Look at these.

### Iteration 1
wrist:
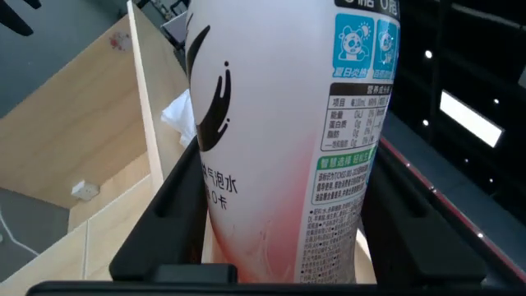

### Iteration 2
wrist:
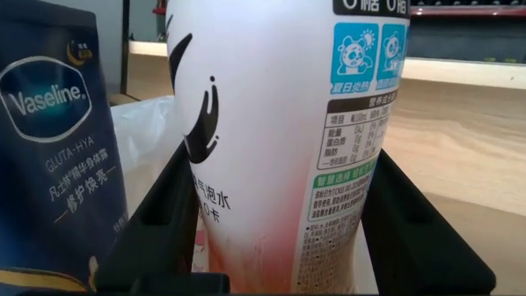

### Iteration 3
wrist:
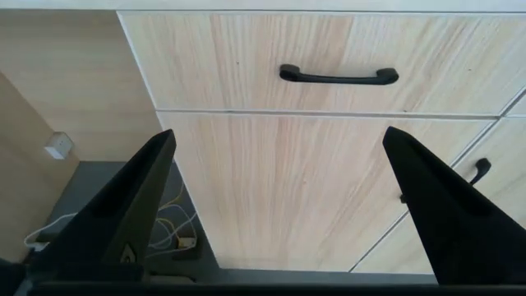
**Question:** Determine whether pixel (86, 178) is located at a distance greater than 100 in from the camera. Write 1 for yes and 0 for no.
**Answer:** 0

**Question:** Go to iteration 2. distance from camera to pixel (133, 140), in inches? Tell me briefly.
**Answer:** The depth is 8.4 in.

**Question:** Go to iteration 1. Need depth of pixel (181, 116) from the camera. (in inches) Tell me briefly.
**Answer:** Looks like 17.5 in.

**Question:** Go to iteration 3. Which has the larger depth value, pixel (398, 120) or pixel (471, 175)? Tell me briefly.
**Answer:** I'd go with pixel (471, 175).

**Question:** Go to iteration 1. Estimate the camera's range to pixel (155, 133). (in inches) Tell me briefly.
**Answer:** The camera is 17.3 in from pixel (155, 133).

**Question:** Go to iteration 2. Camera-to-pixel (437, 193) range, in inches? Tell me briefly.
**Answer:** Depth: 14.7 in.

